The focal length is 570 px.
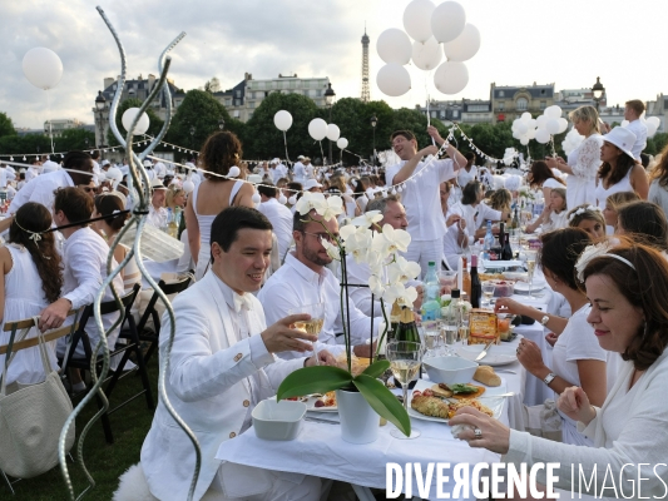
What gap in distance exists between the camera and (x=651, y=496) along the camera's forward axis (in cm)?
160

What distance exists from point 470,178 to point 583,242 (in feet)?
26.2

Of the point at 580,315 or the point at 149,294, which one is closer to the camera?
the point at 580,315

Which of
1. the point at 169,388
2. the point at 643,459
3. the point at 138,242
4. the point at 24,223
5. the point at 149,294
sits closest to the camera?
the point at 138,242

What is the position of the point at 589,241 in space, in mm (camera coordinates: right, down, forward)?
(1133, -42, 2537)

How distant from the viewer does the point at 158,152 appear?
132 feet

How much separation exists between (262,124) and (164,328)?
158 feet

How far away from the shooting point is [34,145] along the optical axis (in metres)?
59.0

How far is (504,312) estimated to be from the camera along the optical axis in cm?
312

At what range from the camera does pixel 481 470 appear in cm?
170

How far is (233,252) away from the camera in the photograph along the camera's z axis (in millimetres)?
2230

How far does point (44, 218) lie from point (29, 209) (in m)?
0.10

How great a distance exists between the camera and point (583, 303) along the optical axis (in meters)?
2.59

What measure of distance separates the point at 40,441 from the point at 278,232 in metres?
4.18

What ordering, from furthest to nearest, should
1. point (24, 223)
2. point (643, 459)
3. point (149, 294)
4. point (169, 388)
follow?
point (149, 294)
point (24, 223)
point (169, 388)
point (643, 459)

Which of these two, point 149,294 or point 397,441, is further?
point 149,294

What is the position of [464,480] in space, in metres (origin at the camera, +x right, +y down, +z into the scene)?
(0.37, 0.65, 1.63)

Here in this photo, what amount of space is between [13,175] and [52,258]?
563 inches

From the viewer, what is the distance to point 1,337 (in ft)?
11.0

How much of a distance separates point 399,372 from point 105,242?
3023 mm

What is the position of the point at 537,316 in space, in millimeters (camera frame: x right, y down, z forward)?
(1092, 354, 3078)

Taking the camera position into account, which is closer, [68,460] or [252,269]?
[252,269]

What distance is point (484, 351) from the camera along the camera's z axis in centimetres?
269
